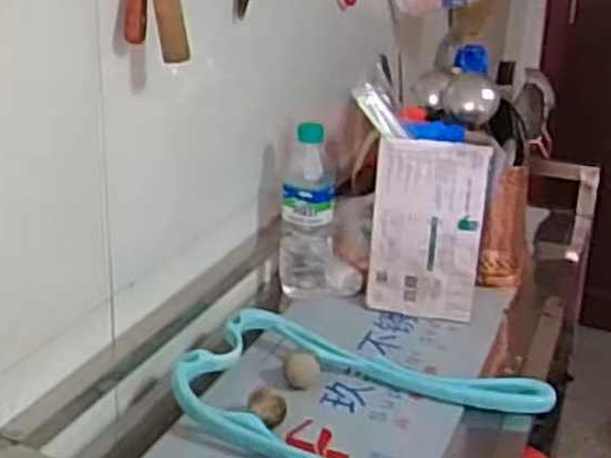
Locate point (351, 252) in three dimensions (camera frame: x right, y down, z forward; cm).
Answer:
(5.7, 2.8, 101.1)

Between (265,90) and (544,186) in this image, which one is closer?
(265,90)

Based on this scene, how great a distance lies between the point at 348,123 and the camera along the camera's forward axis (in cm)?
121.3

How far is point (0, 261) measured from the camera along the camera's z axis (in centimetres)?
60.3

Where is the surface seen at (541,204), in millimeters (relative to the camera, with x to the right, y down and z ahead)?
(380, -43, 1338)

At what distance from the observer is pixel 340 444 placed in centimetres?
77.2

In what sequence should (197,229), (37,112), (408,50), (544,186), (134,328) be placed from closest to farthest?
(37,112) → (134,328) → (197,229) → (544,186) → (408,50)

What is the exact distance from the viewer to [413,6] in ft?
4.264

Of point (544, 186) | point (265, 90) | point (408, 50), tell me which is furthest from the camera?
point (408, 50)

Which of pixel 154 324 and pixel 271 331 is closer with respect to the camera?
pixel 154 324

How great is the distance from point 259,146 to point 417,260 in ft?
0.765

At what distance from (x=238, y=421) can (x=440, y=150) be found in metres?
0.381

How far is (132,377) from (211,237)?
0.181 metres

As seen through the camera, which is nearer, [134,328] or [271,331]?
[134,328]

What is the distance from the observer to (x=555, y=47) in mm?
2542

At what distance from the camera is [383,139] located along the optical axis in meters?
0.934

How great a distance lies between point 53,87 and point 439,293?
1.752 ft

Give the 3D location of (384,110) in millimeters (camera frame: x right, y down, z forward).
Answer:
(91, -137, 928)

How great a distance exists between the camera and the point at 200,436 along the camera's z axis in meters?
0.767

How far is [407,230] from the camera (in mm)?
952

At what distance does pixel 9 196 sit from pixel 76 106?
9.6 centimetres

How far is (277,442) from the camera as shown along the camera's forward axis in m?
0.726

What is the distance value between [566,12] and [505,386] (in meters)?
1.916
